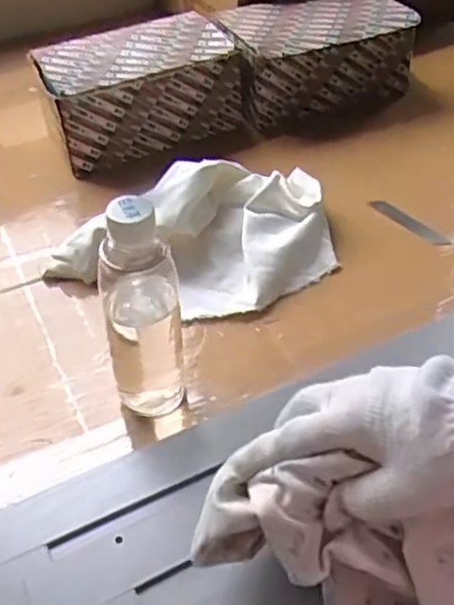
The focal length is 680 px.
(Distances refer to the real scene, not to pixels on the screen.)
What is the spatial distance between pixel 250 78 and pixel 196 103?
2.99 inches

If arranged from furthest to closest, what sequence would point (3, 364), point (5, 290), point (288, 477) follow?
point (5, 290) > point (3, 364) > point (288, 477)

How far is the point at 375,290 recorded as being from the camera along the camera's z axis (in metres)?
0.671

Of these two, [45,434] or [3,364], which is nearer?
[45,434]

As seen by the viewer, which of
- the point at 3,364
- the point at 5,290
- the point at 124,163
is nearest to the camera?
the point at 3,364

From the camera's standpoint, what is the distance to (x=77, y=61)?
0.835 meters

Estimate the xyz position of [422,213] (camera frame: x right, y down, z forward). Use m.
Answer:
(0.217, -0.099, 0.752)

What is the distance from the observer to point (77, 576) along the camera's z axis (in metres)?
0.427

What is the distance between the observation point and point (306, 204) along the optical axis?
715 millimetres

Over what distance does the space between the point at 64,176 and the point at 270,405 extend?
1.492 ft

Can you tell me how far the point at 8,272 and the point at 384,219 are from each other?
409 millimetres

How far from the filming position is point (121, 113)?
0.804m

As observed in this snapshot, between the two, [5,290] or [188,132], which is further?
[188,132]

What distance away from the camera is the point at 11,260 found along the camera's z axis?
71.6cm

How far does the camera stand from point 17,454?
53.6cm

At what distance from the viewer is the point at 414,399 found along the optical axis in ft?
1.127

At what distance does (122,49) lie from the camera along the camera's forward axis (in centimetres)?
85.6

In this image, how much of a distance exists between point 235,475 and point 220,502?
21 millimetres

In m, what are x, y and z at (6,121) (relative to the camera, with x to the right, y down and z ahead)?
(-0.309, -0.253, 0.937)

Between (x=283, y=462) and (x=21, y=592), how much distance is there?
0.194m

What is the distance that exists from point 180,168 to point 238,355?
248mm

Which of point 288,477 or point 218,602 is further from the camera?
point 218,602

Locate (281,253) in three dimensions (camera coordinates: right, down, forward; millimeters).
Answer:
(53, -48, 667)
